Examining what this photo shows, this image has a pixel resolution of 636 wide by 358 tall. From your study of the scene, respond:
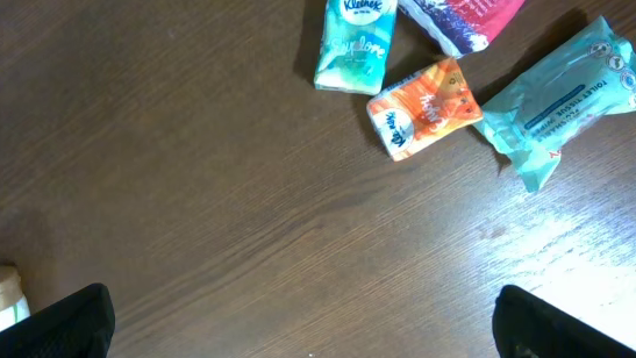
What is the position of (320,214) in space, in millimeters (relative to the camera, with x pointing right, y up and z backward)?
(2, -31, -337)

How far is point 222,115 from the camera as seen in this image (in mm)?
324

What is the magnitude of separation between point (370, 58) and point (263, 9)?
104 millimetres

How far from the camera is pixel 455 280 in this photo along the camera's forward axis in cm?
34.7

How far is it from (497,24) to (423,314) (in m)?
0.248

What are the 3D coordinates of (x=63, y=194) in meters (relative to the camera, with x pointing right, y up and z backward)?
(-0.236, -0.015, -0.335)

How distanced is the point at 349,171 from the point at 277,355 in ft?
0.613

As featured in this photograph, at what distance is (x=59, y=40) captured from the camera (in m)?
0.314

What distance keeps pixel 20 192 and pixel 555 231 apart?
0.486 meters

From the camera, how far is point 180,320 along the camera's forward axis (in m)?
0.353

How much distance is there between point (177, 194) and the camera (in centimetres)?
33.5

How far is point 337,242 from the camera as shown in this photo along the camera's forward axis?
34.1cm

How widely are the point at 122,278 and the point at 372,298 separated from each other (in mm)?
234

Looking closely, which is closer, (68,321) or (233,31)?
(68,321)

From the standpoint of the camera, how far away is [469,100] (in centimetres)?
28.6

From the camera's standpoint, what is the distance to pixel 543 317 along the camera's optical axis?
7.9 cm

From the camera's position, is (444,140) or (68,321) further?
(444,140)

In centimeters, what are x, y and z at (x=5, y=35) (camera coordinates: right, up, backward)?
(-27.8, 12.8, -31.4)

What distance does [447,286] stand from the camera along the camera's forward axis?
34.8 centimetres

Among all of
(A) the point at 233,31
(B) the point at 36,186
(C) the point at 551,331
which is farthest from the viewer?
(B) the point at 36,186

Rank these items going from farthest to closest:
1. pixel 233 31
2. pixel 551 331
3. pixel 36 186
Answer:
pixel 36 186 → pixel 233 31 → pixel 551 331

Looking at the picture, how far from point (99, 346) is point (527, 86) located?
32.4 centimetres

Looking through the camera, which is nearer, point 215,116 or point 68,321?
point 68,321
